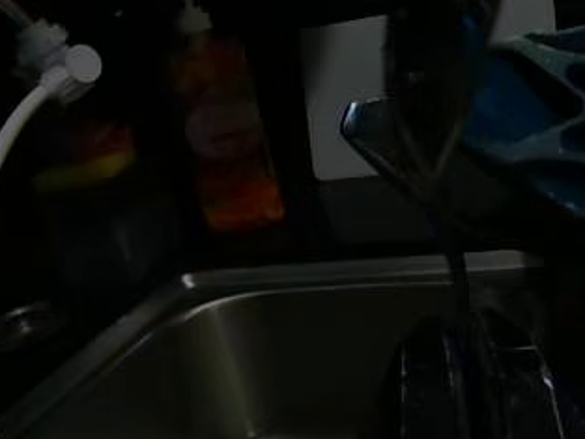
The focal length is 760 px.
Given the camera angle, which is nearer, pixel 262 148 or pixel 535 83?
pixel 535 83

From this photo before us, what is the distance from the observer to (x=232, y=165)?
81.4cm

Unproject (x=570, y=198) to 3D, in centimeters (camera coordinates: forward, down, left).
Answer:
(9.6, -0.3, -3.6)

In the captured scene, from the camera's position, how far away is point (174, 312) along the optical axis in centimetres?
67.3

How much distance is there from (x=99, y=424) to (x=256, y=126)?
0.354 meters

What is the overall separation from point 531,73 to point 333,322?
22.68 inches

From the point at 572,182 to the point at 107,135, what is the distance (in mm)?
703

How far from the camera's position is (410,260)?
63.7 cm

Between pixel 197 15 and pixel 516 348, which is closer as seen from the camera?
pixel 516 348

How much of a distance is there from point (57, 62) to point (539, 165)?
19.78 inches

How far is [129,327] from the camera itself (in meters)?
0.646

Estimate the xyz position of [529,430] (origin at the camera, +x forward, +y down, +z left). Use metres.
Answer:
(0.076, 0.022, -0.025)

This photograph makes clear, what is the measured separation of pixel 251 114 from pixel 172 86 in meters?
0.083

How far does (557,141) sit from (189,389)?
2.013 ft

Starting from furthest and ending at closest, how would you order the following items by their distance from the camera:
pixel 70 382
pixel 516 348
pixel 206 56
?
pixel 206 56, pixel 70 382, pixel 516 348

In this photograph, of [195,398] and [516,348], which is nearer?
[516,348]

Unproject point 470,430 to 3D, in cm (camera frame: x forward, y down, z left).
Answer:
(7.8, 2.2, -1.9)

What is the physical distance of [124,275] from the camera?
0.772 meters

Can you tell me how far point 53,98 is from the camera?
554 millimetres

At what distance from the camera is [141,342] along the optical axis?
0.634 metres

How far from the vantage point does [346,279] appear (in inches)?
25.80

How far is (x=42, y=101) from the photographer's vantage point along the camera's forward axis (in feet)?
1.765

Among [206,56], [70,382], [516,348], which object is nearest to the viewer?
[516,348]
